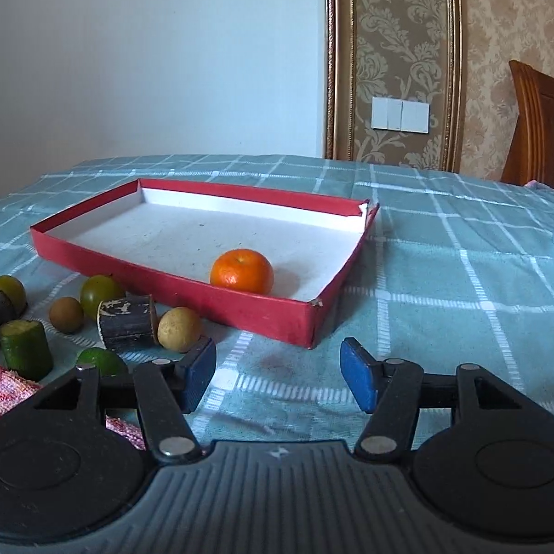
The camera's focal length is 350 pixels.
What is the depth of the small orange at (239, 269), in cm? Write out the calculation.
Physical size ≈ 4.4 cm
Opposite edges: (212, 265), (273, 274)
Size in pixels = √((273 - 212)² + (274 - 265)²) = 62 px
Distance from the camera = focal length · physical size / size in pixels = 350 · 4.4 / 62 = 24.8 cm
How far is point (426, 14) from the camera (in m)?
0.711
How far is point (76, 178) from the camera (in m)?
0.623
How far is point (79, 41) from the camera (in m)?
0.761
